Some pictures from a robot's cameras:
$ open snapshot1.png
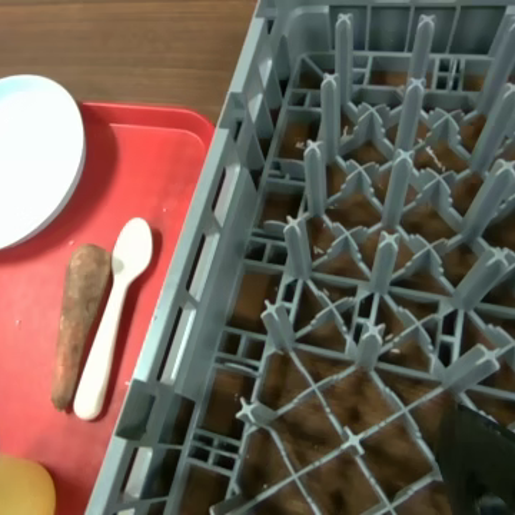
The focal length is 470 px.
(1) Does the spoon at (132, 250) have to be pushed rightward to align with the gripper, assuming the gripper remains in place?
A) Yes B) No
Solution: A
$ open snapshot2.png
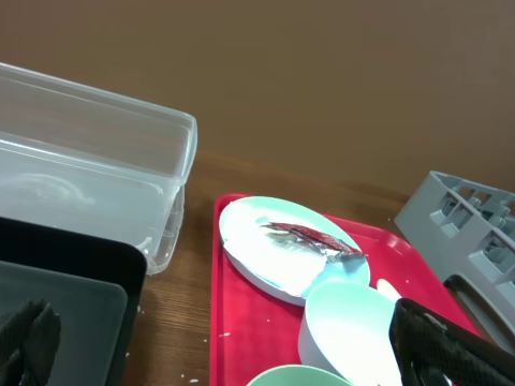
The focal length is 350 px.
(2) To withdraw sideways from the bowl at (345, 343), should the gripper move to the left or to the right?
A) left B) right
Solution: A
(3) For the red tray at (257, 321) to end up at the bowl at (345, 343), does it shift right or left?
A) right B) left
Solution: A
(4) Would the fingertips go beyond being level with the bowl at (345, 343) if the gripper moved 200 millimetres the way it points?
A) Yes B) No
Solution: A
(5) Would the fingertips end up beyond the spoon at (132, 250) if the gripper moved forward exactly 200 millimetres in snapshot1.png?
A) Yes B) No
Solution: B
